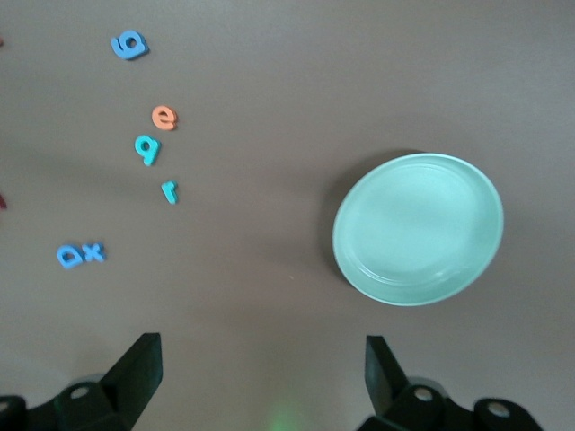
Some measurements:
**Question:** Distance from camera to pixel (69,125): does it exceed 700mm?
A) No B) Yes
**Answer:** A)

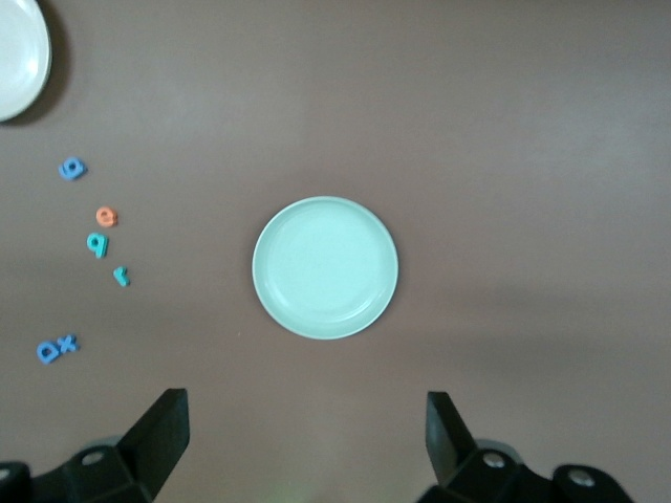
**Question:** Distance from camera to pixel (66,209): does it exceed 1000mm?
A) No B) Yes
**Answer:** A)

